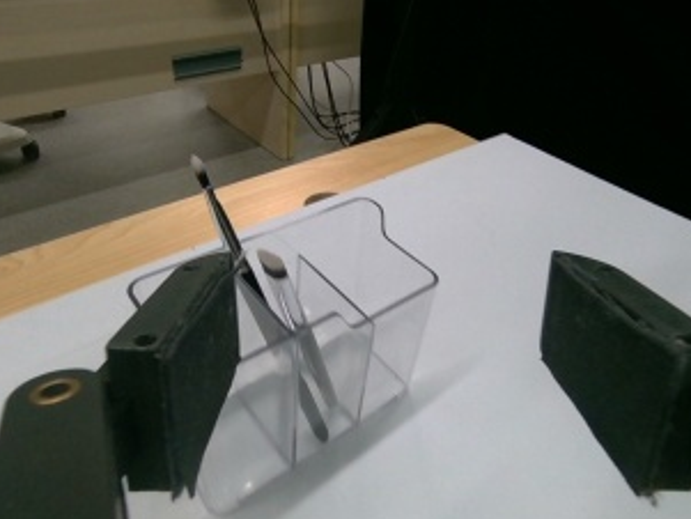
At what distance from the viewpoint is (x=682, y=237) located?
0.45m

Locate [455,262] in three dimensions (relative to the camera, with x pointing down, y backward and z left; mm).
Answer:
(3, -391, -86)

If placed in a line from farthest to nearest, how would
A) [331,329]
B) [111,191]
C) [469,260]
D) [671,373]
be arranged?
[111,191] → [469,260] → [331,329] → [671,373]

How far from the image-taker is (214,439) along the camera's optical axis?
0.19 m

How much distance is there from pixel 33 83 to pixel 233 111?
0.84 meters

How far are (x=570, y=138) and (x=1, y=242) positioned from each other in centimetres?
148.7

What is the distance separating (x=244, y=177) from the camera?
1.67m

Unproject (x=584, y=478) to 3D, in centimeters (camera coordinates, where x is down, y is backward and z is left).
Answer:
(11.3, -25.8, -12.3)

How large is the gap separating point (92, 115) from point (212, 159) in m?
0.61

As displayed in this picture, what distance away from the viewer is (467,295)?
0.36 m

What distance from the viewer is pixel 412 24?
52.79 inches

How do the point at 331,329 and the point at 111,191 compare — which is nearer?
the point at 331,329

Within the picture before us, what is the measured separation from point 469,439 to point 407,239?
0.591 feet

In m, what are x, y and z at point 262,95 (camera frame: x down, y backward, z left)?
(-0.576, -1.739, 0.290)

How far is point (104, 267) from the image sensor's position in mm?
382

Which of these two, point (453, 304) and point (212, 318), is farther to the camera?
point (453, 304)

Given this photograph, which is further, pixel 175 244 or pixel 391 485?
pixel 175 244

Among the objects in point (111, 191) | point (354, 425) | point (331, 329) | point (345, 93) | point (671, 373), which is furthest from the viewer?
point (345, 93)

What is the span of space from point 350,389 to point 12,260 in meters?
0.30

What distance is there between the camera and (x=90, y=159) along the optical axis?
5.526 feet

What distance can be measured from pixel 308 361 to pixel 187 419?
0.13 meters

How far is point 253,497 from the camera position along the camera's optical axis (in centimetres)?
23.6

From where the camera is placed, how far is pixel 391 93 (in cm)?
144.2
